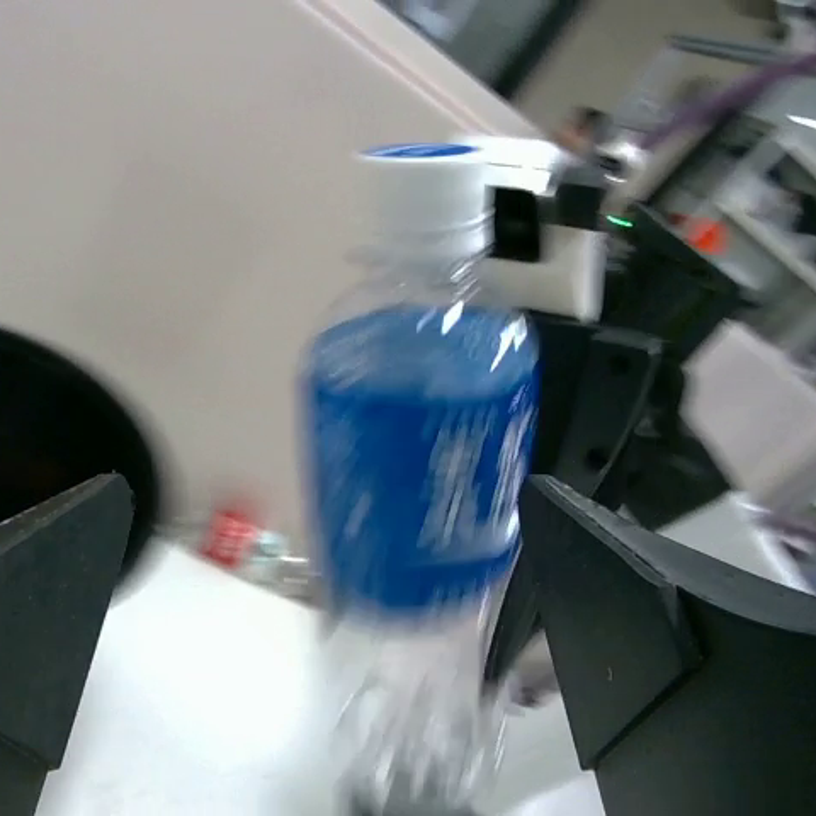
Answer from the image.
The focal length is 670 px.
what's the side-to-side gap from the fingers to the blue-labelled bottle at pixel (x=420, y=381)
Approximately 2.0 cm right.
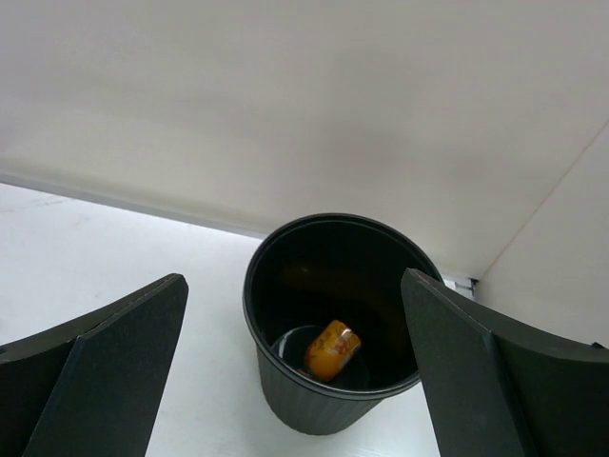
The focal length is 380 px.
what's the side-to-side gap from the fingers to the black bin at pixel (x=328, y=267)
Approximately 3.9 cm right.
